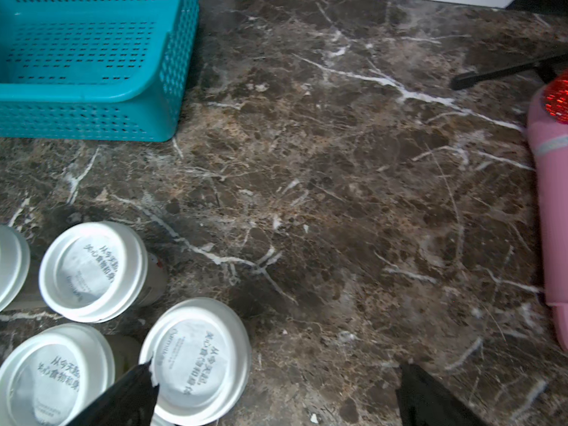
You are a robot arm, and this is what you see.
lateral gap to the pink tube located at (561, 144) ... Right 0.261 meters.
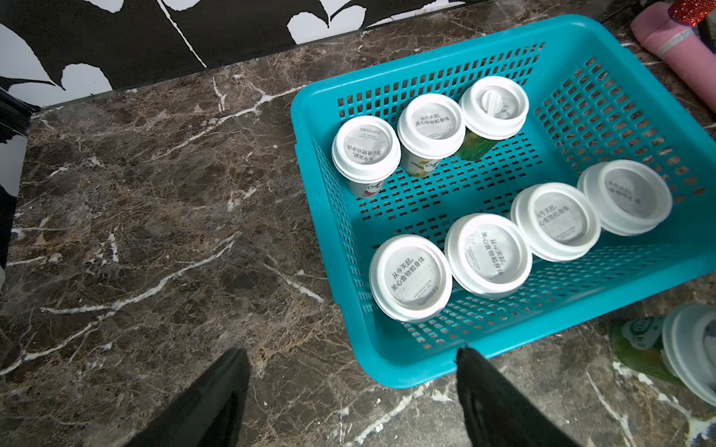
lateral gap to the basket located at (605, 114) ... Right 0.284 meters.
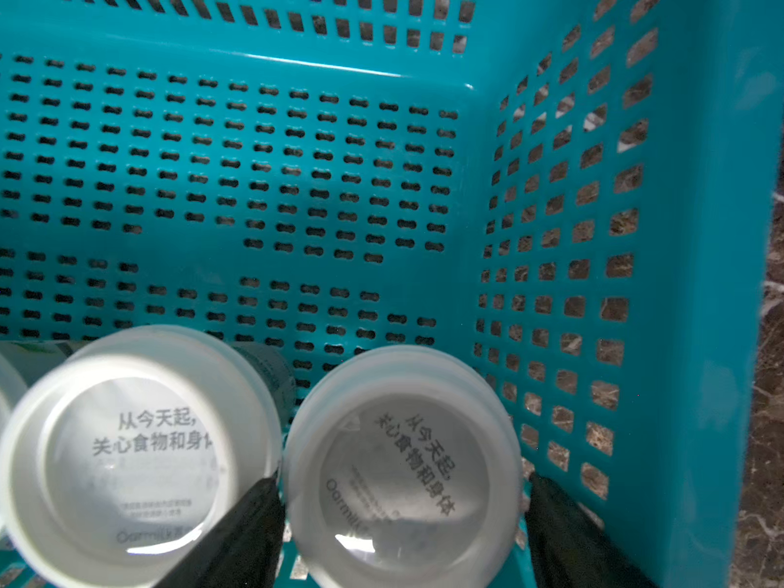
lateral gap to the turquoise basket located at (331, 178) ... Left 0.036 meters.
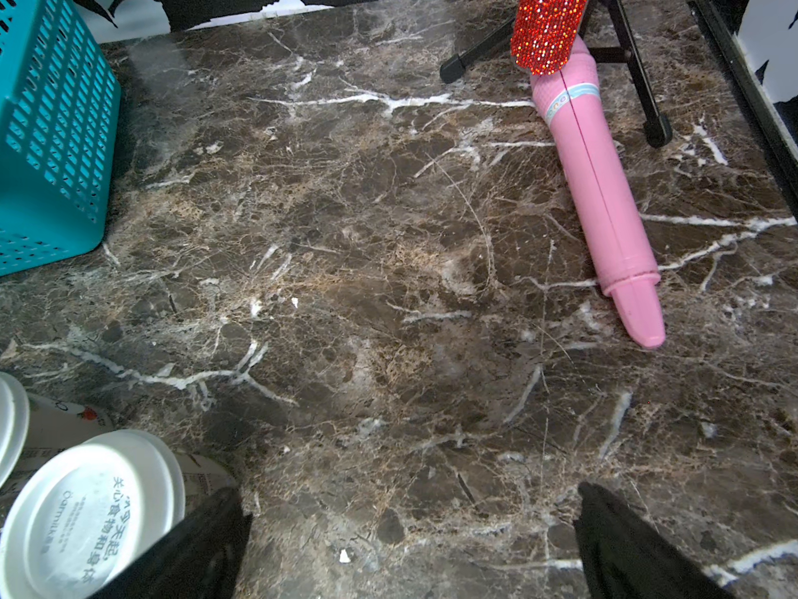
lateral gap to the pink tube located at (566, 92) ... Right 0.114 meters.
